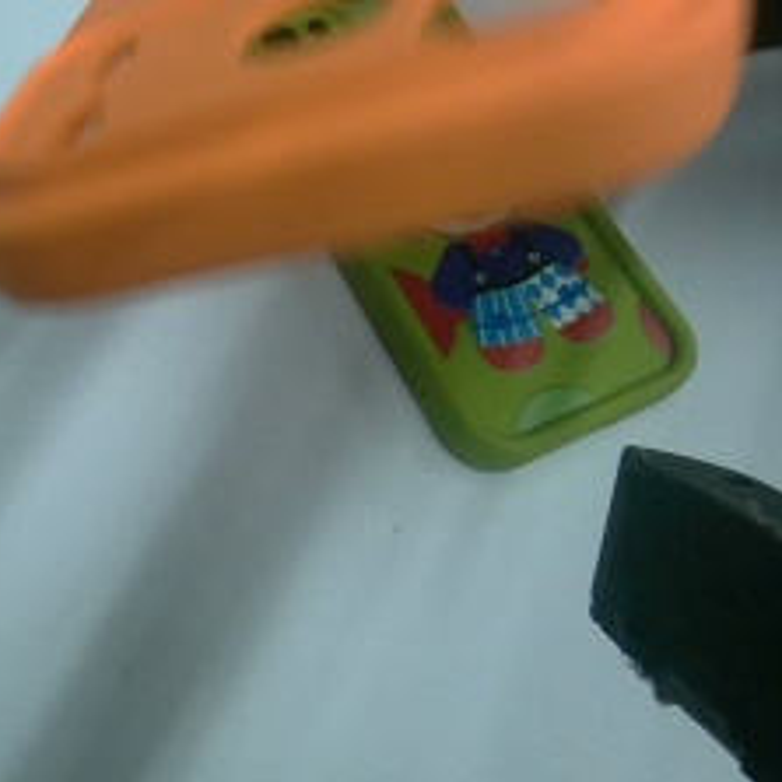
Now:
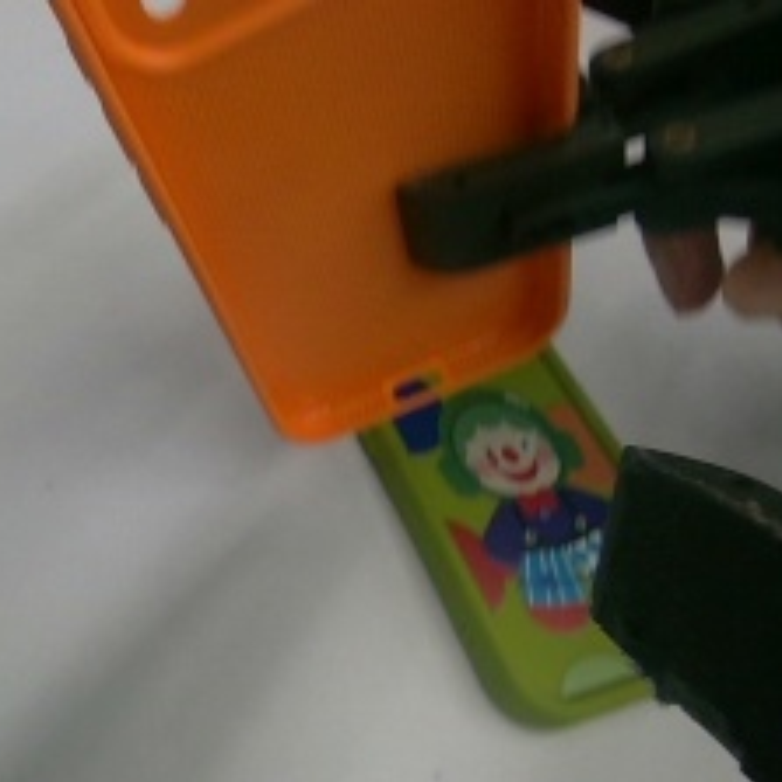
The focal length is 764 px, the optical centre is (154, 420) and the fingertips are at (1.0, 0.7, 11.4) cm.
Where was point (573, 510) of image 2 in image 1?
[526, 247]
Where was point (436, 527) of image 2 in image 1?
[381, 276]
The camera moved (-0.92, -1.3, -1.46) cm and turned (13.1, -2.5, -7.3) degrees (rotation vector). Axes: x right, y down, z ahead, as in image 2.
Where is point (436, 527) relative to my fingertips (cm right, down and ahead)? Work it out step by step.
Same point in image 1: (381, 276)
Lens distortion: small
Without the rotation = (381, 276) rotated by (-13.1, 2.5, 7.3) degrees = (420, 483)
Disparity in y = 483 - 527 = -44 px
Pixels from centre = 483 - 420 = 63 px
Depth = (focal length × move down - pixels from centre × move ahead) / disparity = (764 × (-1.3) - 63 × (-1.46)) / (-44) = (-993.2 - (-91.98)) / (-44) = -901.22 / (-44) = 20.5 cm
Right of the camera = (x - centre x) × depth / focal length = (436 - 154) × 20.5 / 764 = 7.6 cm
Down from the camera = (y - centre y) × depth / focal length = (527 - 420) × 20.5 / 764 = 2.9 cm
From the fingertips = (right, down, depth) - fingertips = (7.6, 2.9, 20.5) - (1.0, 0.7, 11.4) = (6.6, 2.2, 9.1) cm
Between the fingers? no
